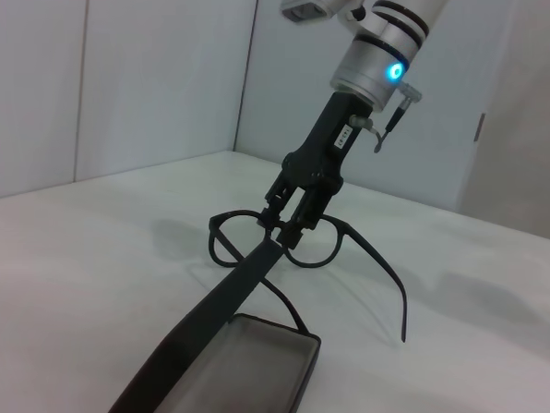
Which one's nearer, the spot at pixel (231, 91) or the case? That's the case.
